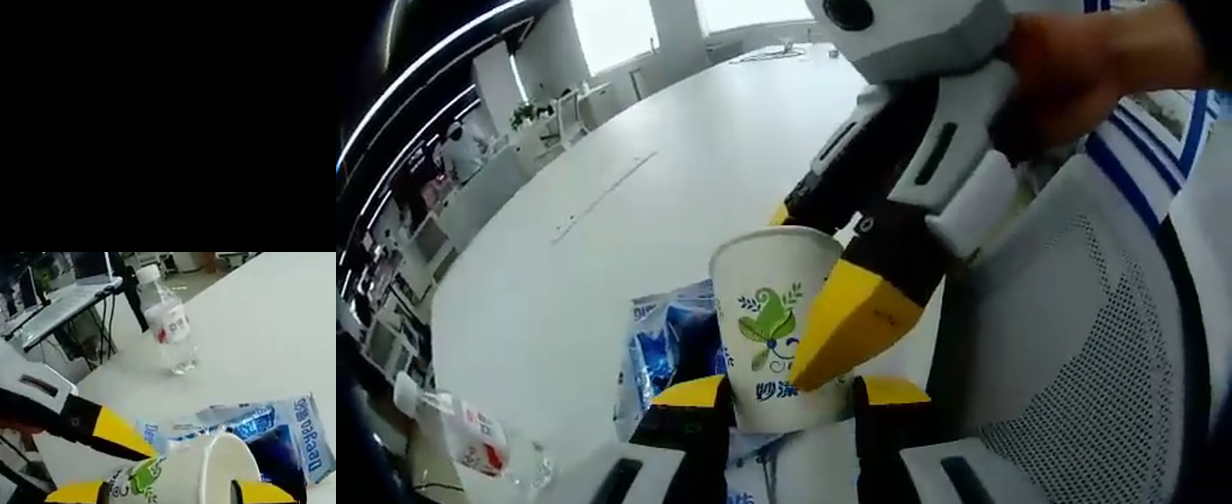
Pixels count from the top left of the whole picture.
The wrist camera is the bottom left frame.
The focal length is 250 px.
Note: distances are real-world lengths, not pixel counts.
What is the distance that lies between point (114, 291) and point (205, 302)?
0.799ft

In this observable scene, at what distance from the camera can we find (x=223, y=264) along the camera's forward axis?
332.3 centimetres

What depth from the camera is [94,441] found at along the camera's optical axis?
0.455ft

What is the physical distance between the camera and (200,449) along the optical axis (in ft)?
0.335

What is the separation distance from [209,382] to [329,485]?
222mm

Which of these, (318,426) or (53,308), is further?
(53,308)

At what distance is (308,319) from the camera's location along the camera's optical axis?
15.29 inches

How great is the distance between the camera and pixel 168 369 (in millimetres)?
424

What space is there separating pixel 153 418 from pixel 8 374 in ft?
0.762

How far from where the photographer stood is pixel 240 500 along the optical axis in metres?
0.086

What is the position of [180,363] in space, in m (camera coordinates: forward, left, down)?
(0.383, -0.020, -0.024)

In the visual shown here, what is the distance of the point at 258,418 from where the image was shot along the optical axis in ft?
0.799

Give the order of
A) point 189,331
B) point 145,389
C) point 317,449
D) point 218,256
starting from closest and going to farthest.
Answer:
point 317,449 → point 189,331 → point 145,389 → point 218,256

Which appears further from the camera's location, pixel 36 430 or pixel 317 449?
pixel 317 449

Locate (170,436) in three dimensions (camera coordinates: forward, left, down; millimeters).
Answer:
(284, -3, 68)

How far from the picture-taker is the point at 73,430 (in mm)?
134

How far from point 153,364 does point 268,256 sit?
711mm

